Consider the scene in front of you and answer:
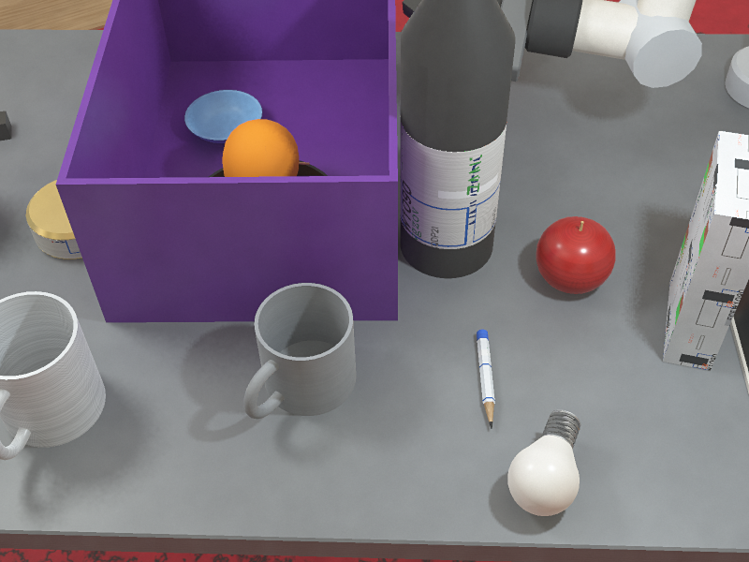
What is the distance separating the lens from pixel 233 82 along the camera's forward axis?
109.0 cm

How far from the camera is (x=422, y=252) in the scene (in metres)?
0.887

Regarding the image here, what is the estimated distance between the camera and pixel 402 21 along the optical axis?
2268mm

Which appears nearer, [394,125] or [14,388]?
[14,388]

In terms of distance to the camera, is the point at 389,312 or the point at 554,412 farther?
the point at 389,312

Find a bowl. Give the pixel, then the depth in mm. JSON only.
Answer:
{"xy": [221, 114], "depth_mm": 1049}

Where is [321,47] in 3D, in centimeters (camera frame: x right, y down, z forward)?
(-5.9, -26.1, 110.1)

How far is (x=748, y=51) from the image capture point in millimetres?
1058

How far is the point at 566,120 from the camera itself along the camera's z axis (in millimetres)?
1044

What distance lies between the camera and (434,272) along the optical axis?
0.899m

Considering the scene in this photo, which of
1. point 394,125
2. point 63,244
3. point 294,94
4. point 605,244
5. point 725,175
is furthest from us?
point 294,94

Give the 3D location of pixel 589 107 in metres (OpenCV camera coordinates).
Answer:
(0.231, -0.187, 1.057)

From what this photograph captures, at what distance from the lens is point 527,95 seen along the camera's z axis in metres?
1.072

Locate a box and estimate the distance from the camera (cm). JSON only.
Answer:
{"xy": [712, 258], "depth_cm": 73.5}

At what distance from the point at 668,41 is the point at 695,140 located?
194mm

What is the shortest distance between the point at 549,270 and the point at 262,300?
0.822 ft

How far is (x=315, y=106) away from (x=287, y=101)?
0.102ft

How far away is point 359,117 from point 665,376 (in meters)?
0.425

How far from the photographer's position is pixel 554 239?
854 millimetres
